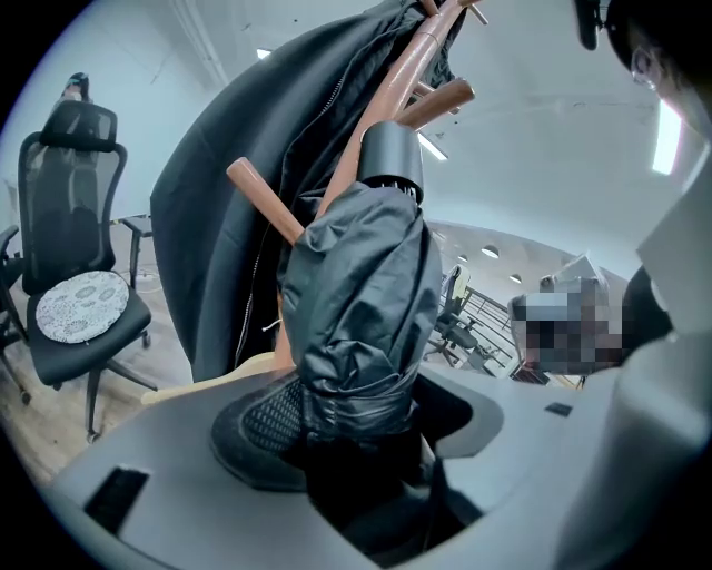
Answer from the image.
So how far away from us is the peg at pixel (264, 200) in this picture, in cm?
approx. 11.1 cm

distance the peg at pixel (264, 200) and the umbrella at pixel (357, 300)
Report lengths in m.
approx. 0.107 m

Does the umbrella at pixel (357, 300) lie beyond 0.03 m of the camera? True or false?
true

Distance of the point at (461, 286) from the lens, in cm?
approx. 205.6 cm

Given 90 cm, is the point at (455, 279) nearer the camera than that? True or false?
false

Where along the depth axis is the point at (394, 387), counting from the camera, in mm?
approx. 75 mm

